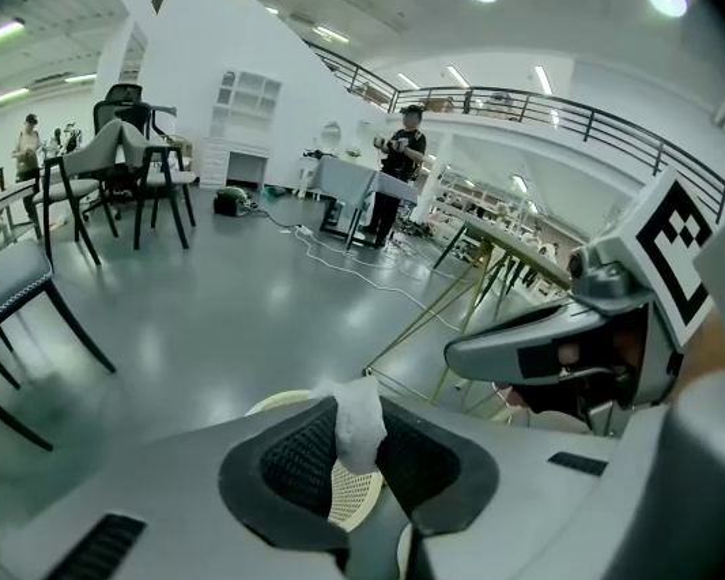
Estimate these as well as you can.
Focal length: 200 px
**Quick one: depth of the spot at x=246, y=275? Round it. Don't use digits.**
One hundred thirteen centimetres.

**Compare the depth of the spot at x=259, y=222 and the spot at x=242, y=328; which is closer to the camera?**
The spot at x=242, y=328.

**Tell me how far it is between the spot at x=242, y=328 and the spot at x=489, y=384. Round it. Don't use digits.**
One hundred thirty-six centimetres.

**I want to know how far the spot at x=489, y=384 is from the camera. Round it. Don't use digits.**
One hundred six centimetres.

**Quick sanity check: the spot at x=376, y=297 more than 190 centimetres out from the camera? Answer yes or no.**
No.

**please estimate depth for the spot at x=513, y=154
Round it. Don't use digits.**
Three hundred forty-four centimetres.

